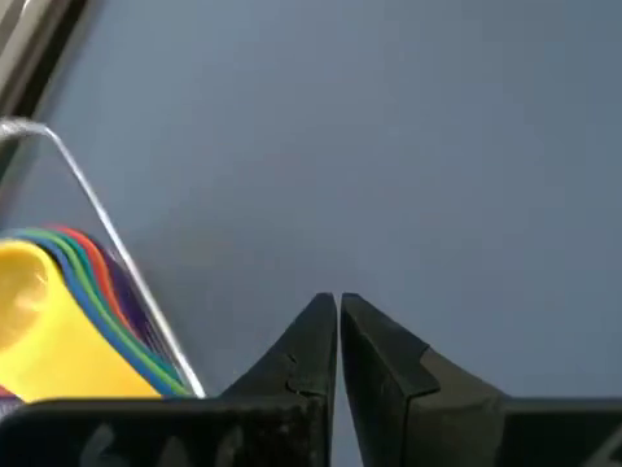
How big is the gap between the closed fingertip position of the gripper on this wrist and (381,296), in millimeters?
142

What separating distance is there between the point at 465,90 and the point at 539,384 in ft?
0.664

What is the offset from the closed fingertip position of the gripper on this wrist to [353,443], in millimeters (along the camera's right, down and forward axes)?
(15, 88, 107)

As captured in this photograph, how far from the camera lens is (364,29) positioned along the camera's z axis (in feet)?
1.102

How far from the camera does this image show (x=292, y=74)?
0.318m

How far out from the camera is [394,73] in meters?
0.316

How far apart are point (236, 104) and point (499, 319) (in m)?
0.227

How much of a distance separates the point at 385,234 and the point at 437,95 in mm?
118

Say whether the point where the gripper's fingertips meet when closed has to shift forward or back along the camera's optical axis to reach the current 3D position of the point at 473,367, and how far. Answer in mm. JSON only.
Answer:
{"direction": "forward", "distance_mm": 121}

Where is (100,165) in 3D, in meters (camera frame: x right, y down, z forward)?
(-0.148, -0.048, 0.290)

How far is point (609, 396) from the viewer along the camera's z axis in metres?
0.223

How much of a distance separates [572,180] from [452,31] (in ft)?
0.487

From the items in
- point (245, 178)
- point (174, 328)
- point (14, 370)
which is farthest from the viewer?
point (245, 178)

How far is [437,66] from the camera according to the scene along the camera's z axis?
0.317 metres

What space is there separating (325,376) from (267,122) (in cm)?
25.9

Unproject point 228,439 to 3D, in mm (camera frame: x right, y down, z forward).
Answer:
(-7, 17, 35)

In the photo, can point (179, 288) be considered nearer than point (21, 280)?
No

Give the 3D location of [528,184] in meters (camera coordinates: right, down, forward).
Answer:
(0.140, -0.031, 0.274)

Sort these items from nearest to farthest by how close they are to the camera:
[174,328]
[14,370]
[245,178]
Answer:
[14,370], [174,328], [245,178]

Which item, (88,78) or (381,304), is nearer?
(381,304)

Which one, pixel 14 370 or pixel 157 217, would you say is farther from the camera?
pixel 157 217

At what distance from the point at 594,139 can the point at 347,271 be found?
0.631ft

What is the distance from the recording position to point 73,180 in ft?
0.934

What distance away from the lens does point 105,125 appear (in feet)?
0.995

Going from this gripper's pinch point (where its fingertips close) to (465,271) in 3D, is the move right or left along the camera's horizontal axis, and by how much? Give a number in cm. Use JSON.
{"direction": "right", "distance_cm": 8.5}

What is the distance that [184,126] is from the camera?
30.1cm

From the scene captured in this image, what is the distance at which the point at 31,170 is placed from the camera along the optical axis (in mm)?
289
